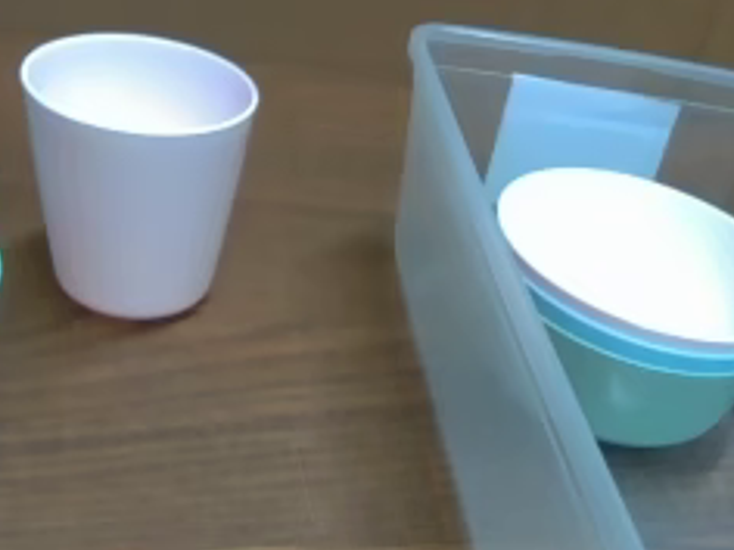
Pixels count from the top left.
How much jaw opening does the white cup at 138,104 require (cm)? -> 6.4 cm.
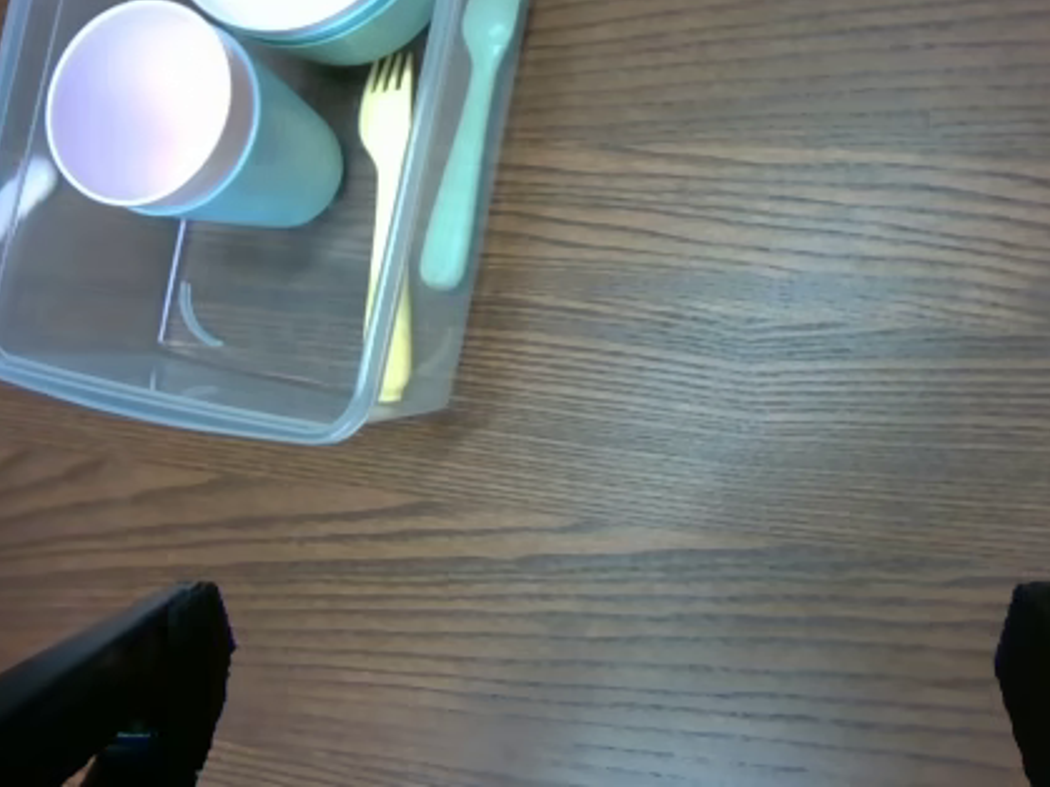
How much jaw opening does the teal cup at 189,139 require (cm)? -> 6.8 cm.
